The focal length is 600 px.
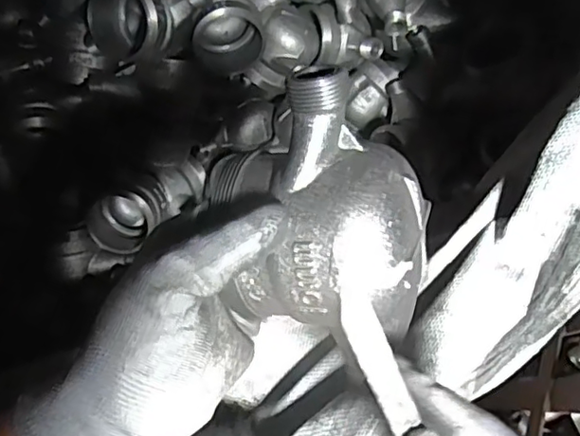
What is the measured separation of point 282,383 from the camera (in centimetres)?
49.7

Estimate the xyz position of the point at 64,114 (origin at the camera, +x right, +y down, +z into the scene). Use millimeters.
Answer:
(-291, -134, 779)

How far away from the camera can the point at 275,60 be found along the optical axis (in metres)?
0.740

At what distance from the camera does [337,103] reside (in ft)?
0.794

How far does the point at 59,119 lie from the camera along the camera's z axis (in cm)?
77.6

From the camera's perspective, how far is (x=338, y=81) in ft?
0.787

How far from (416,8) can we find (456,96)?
13.5 centimetres

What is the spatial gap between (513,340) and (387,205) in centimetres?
23.8

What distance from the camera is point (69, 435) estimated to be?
0.241 metres

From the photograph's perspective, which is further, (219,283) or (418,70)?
(418,70)

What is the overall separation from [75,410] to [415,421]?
5.33 inches

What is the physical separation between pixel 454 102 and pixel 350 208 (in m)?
0.550

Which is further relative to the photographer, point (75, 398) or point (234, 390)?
point (234, 390)

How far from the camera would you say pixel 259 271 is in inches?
10.08

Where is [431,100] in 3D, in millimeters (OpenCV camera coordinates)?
(179, -148, 762)

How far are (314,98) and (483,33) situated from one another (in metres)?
0.540

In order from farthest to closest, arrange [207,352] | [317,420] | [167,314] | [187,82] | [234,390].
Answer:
[187,82]
[234,390]
[317,420]
[207,352]
[167,314]

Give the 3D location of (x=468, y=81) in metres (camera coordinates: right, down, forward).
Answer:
(0.214, -0.164, 0.722)

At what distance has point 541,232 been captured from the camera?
41.5 centimetres

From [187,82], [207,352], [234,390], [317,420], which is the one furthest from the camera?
[187,82]

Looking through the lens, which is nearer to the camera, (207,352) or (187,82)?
(207,352)

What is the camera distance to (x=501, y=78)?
692 millimetres

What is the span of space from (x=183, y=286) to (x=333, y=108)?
3.60 inches
